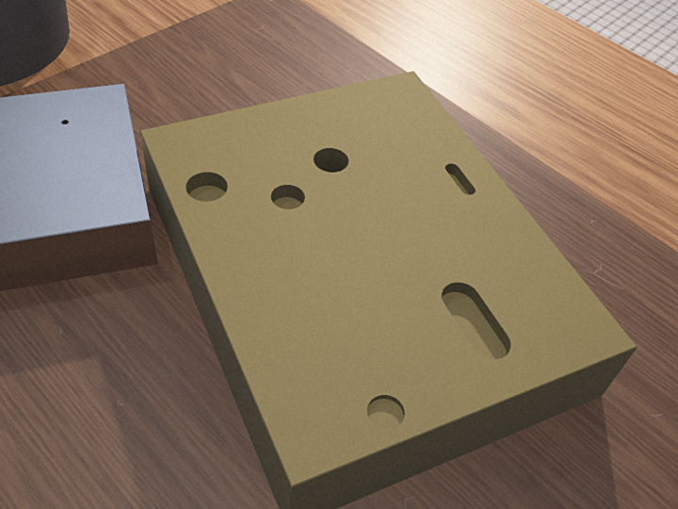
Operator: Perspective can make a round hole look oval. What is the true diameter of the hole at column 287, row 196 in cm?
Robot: 2
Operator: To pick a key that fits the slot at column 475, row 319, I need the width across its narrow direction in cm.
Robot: 2
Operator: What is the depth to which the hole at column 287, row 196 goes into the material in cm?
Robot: 1
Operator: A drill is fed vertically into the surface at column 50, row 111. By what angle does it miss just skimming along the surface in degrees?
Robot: 90
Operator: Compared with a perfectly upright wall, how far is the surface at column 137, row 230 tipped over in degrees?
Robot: 0
